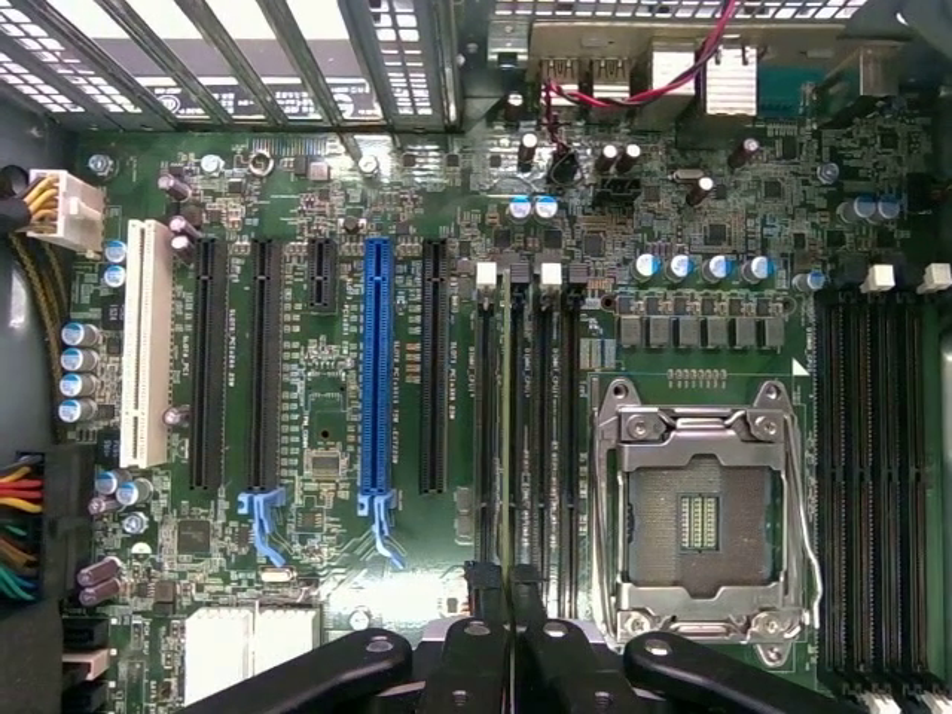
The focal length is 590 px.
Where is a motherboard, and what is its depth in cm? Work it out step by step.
Position in the image: (424, 357)
Endpoints: (69, 428), (936, 391)
Apparent size = √((936 - 69)² + (428 - 391)²) = 868 px
True size ≈ 31.8 cm
Distance from the camera = focal length × true size / apparent size = 590 × 31.8 / 868 = 21.6 cm
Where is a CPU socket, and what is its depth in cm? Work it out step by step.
Position in the image: (702, 549)
Endpoints: (593, 520), (809, 525)
Apparent size = √((809 - 593)² + (525 - 520)²) = 216 px
True size ≈ 7.7 cm
Distance from the camera = focal length × true size / apparent size = 590 × 7.7 / 216 = 21.0 cm
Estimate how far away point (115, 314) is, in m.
0.211
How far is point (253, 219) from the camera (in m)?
0.217
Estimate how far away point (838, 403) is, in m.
0.211
